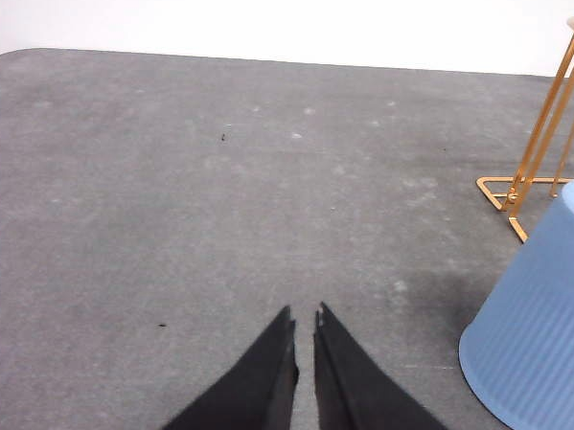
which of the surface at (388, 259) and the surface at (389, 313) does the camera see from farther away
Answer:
The surface at (388, 259) is further.
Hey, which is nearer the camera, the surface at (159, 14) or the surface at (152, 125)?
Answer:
The surface at (152, 125).
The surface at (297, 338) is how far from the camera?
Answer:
Roughly 25.2 centimeters.
